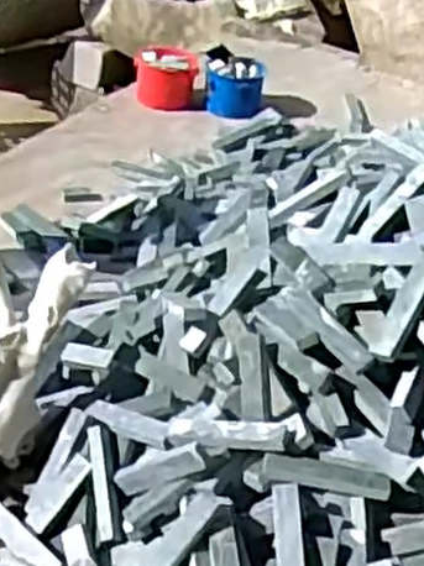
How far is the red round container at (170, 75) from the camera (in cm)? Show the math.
Edge pixels: (136, 73), (199, 73)
Physical size ~ 6.5 cm
Size in pixels = 199 - 136 = 63 px
Focal length ~ 950 px
Depth = focal length * physical size / size in pixels = 950 * 6.5 / 63 = 98.0 cm
